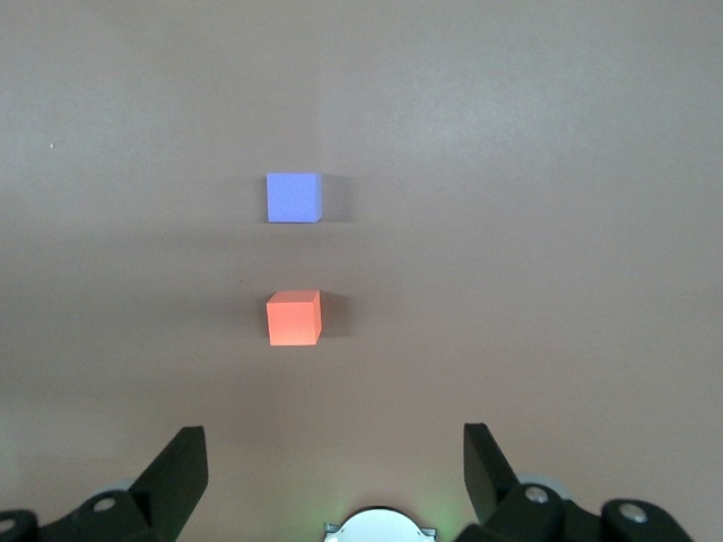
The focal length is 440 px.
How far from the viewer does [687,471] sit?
669mm

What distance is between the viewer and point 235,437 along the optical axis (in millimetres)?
695

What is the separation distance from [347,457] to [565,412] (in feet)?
1.13

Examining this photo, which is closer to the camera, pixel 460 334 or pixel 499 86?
pixel 499 86

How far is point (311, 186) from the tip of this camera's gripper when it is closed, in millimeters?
408

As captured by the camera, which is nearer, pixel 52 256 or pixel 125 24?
pixel 125 24

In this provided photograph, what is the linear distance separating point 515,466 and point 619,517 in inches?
26.27

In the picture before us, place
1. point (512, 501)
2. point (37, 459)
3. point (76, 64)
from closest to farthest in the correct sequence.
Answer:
1. point (512, 501)
2. point (76, 64)
3. point (37, 459)

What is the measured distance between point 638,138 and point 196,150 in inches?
22.96

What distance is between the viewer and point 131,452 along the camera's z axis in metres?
0.71

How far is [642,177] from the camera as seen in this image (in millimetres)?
570

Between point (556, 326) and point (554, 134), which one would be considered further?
point (556, 326)

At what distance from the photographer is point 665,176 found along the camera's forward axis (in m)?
0.57

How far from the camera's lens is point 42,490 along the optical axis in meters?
0.74

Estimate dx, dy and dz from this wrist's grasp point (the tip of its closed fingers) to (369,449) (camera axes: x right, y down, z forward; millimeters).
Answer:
(20, 220, 525)

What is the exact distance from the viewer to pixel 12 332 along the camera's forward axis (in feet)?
2.19

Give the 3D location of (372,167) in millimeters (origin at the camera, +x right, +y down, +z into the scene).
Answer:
(11, -140, 584)

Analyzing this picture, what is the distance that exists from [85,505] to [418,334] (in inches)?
21.87

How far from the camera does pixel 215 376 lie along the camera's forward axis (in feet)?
2.20

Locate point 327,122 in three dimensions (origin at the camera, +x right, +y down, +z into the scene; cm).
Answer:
(-4.9, -19.8, 57.3)

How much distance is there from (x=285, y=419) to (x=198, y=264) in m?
0.27

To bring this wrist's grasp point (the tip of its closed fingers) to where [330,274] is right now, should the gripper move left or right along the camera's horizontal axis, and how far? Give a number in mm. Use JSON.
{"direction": "left", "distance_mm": 37}

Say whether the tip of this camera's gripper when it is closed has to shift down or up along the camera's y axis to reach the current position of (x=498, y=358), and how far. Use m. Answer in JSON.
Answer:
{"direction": "down", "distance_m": 0.066}

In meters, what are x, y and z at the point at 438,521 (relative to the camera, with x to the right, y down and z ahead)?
(0.123, 0.409, 0.714)

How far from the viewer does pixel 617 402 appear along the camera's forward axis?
2.125 feet

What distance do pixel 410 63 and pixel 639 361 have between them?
1.735 ft

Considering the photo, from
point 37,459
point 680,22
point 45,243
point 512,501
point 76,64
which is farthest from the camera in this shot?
point 37,459
